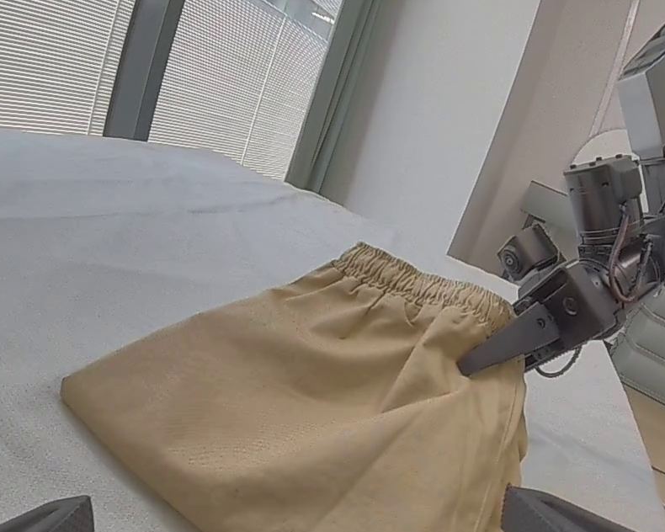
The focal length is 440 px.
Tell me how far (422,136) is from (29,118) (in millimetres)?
1653

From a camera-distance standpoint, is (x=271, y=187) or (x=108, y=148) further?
(x=271, y=187)

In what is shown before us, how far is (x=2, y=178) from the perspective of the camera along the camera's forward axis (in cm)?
55.7

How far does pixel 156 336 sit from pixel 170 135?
1.479 metres

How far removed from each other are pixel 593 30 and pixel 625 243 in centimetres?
273.4

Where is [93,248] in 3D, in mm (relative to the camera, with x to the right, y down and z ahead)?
(-267, -21, 445)

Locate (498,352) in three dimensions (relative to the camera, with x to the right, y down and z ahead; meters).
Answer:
(0.107, 0.054, 0.271)

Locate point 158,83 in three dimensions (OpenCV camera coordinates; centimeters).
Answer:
(-58.0, -62.7, 135.1)

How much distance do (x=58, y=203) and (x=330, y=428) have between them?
0.522 m

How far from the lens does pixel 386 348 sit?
0.914 ft

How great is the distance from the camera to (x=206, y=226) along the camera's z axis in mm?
673

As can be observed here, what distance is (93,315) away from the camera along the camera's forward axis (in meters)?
0.329

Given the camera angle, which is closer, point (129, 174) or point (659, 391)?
point (129, 174)

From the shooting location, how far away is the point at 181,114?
1550mm

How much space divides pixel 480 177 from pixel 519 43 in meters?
0.658

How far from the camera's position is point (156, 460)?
0.662 feet

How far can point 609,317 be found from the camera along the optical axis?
0.850 feet

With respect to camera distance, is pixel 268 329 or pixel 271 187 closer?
pixel 268 329

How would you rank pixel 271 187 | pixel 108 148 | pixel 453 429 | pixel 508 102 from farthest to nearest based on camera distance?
pixel 508 102
pixel 271 187
pixel 108 148
pixel 453 429

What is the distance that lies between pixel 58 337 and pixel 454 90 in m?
2.058

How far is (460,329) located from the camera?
0.902 ft

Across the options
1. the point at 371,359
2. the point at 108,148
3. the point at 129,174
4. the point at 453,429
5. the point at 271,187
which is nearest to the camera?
the point at 453,429

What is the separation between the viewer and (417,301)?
1.000ft
